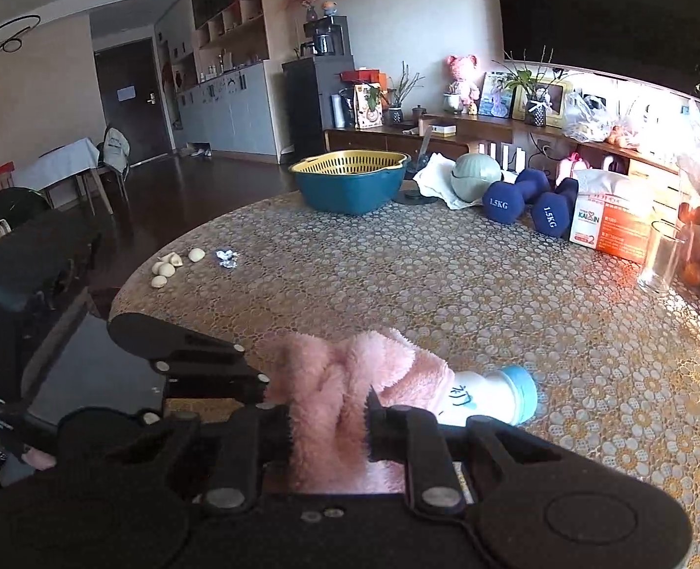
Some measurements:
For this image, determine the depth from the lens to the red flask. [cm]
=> not found
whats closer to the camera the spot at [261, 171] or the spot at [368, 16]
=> spot at [368, 16]
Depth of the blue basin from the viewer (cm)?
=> 53.0
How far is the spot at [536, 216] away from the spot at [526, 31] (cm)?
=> 168.0
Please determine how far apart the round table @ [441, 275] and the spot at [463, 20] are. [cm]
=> 210.8
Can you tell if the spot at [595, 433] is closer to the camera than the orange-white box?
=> yes
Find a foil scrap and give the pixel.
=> [227, 258]
